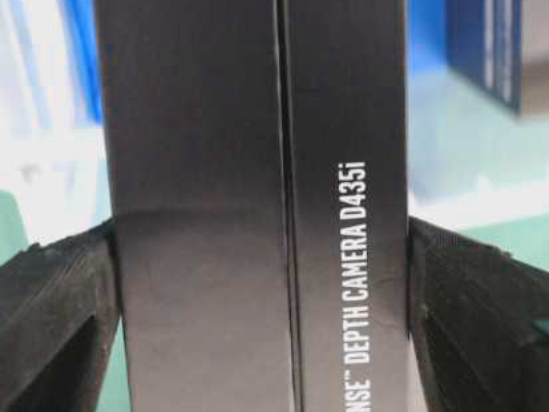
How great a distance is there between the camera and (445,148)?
1.268 feet

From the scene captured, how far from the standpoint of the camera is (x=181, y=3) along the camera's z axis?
0.141 meters

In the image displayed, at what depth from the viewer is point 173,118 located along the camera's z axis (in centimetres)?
14.6

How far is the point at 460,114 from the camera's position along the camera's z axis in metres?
0.411

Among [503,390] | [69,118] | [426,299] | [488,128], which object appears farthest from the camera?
[488,128]

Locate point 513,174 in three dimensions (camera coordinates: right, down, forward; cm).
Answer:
(9.8, -1.3, 35.1)

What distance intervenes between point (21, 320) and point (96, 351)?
0.124ft

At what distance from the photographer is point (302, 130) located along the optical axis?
0.483 feet

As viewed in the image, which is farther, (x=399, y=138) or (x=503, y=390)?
(x=399, y=138)

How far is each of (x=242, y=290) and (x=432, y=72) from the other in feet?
1.066

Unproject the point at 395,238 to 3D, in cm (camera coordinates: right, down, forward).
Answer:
(2.2, 0.6, 15.2)

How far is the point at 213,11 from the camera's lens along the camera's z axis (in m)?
0.141

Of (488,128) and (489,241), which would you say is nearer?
(488,128)

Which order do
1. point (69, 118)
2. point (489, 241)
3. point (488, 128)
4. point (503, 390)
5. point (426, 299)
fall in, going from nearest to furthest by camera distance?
point (503, 390)
point (426, 299)
point (69, 118)
point (488, 128)
point (489, 241)

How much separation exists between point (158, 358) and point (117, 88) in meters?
0.050

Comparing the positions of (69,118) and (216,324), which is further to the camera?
(69,118)

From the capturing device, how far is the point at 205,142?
147 millimetres

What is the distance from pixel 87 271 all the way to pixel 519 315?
2.74 inches

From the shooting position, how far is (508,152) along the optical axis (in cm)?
36.9

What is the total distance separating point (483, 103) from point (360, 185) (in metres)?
0.278

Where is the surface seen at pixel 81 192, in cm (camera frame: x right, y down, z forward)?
(-7.3, -0.5, 31.7)

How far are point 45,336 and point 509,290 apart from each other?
0.066 metres

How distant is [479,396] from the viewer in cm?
13.2
